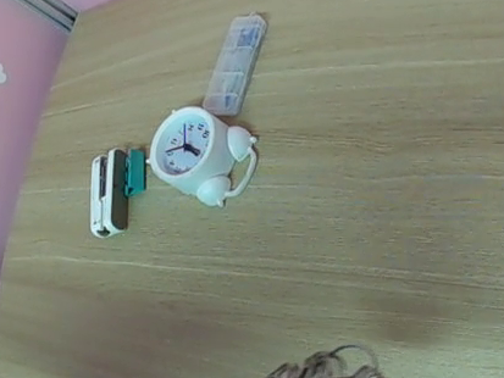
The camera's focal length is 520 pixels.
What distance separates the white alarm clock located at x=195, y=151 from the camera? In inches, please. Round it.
Somewhere near 21 inches.
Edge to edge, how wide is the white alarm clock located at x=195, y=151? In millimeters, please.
About 82 millimeters, judging by the image.
